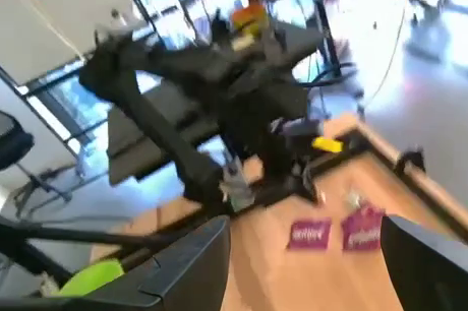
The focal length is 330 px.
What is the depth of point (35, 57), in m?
2.635
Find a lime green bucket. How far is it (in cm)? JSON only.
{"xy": [104, 271], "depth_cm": 60.1}
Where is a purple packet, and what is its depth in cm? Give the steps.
Location: (309, 231)
Edges: (290, 233), (329, 233)
Apparent span = 329 − 290 = 39 px
Actual span ≈ 7.8 cm
Depth = focal length × actual span ÷ apparent span = 330 × 7.8 ÷ 39 = 66.0 cm
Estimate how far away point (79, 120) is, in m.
3.087
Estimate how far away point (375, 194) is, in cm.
66.2
